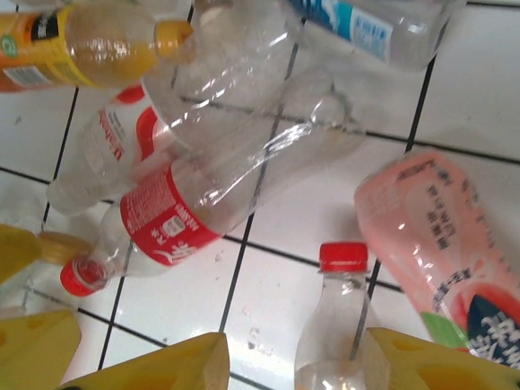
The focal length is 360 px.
Q: A graduated filter darkens the photo progressively toward its bottom edge. Which of the pink bottle at <448, 260> or the red-capped bottle at <338, 332> gets darkened more?
A: the red-capped bottle
Q: Suppose a light puff of air blows the red-capped bottle at <338, 332> slightly toward the camera's right. Do the red-capped bottle at <338, 332> and the pink bottle at <448, 260> end up further apart or closer together?
A: closer together
Q: Where would you grab the pink bottle at <448, 260>, its right or left side, to pull it out toward the nearest side edge of the image?
A: right
